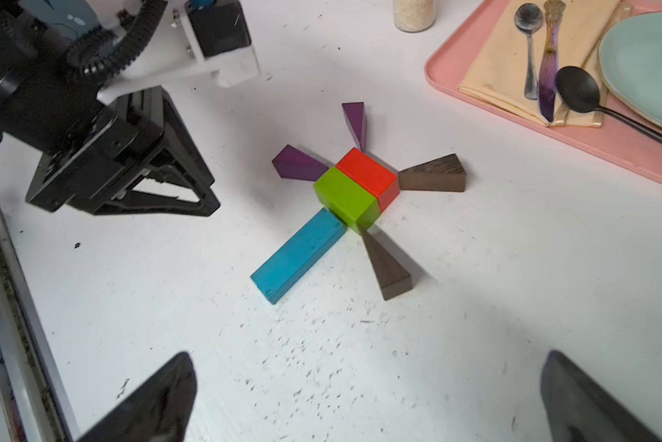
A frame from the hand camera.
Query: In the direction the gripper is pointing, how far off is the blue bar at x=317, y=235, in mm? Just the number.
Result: 204
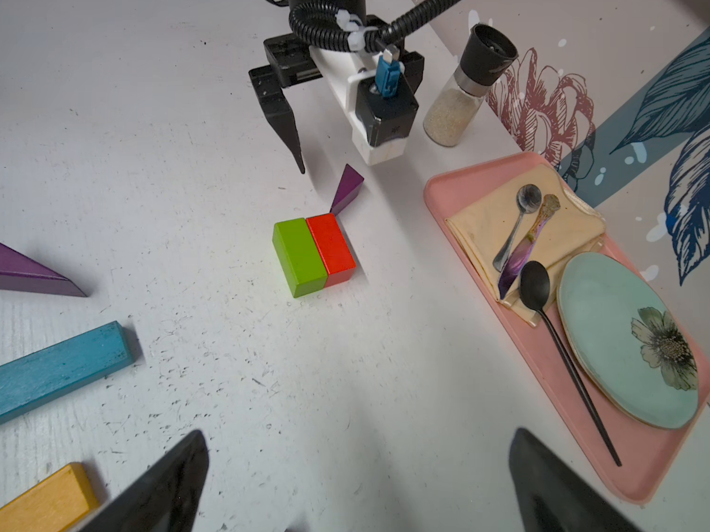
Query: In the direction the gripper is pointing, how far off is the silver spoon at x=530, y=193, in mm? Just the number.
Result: 382
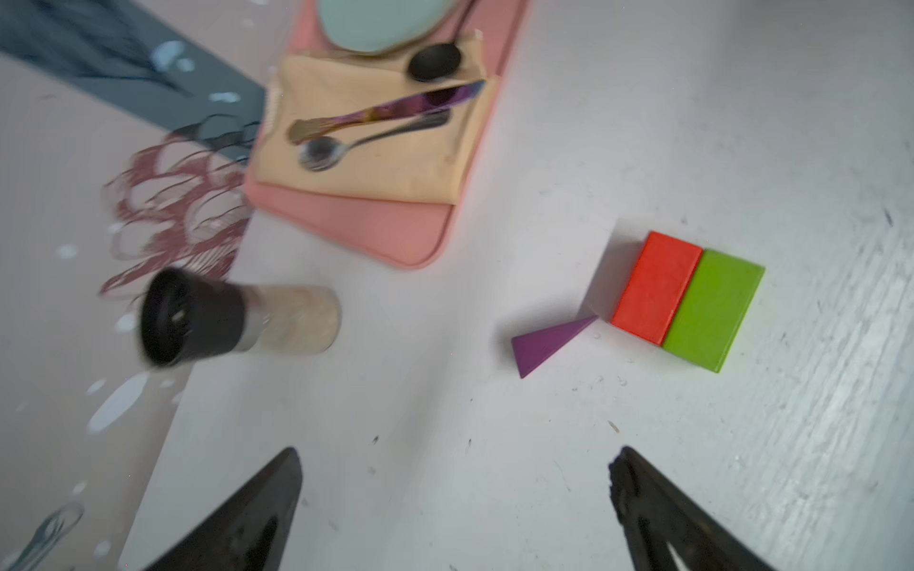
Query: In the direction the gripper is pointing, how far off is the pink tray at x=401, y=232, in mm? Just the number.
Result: 220
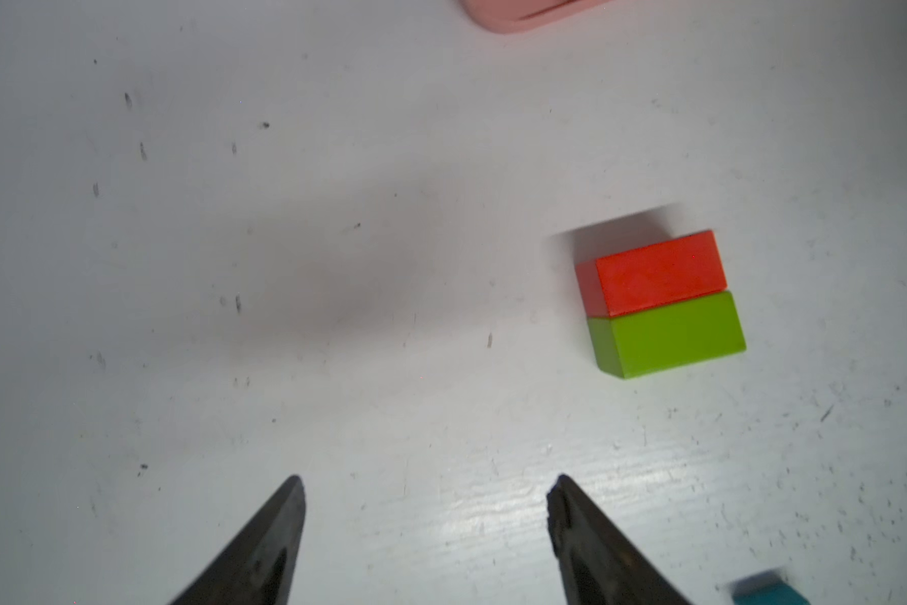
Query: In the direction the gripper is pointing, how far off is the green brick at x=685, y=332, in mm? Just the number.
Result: 81
